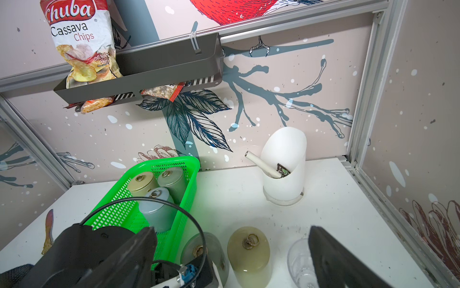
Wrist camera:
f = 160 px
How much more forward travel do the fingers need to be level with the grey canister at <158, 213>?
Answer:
approximately 23.3 centimetres
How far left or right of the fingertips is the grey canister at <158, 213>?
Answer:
18.9 centimetres to the left
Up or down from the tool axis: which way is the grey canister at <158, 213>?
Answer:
down
